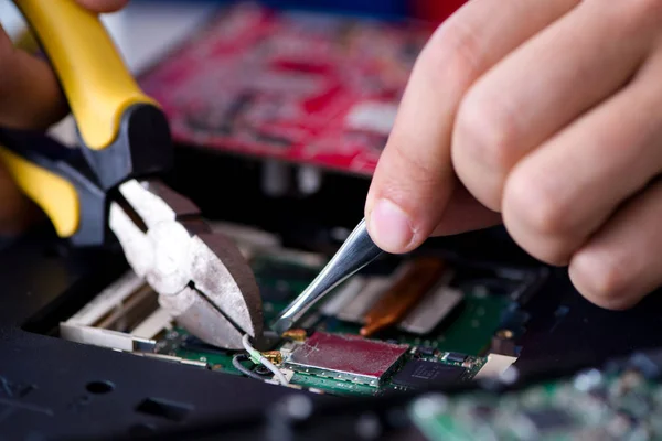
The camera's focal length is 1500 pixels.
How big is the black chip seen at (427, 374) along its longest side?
13mm
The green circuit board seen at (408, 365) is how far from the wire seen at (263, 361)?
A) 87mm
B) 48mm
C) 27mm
C
